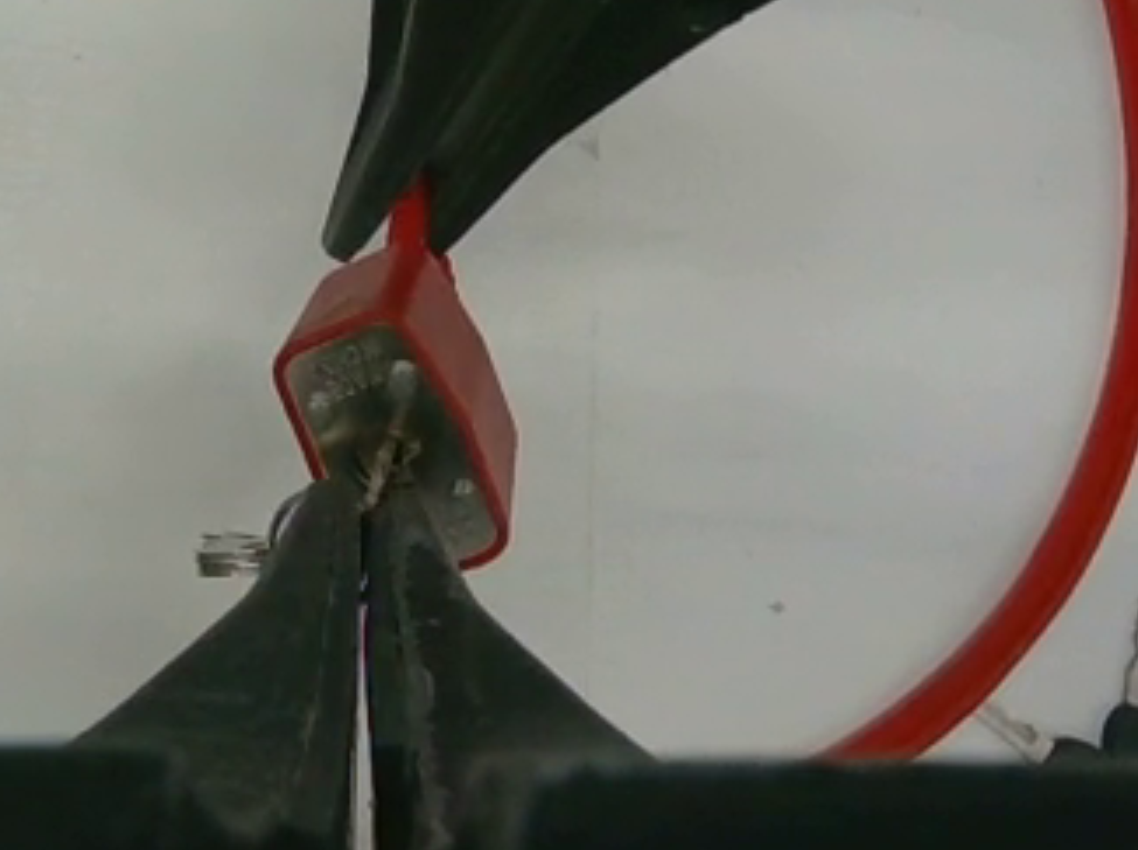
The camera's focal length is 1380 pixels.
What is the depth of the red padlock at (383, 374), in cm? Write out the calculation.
Physical size ≈ 3.9 cm
Endpoints: (335, 271), (470, 563)
Size in the image = √((470 − 335)² + (563 − 271)²) = 322 px
Distance from the camera = focal length × physical size ÷ size in the image = 1380 × 3.9 ÷ 322 = 16.7 cm
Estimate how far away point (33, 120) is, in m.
0.31
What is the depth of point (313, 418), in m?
0.16
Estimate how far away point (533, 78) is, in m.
0.19
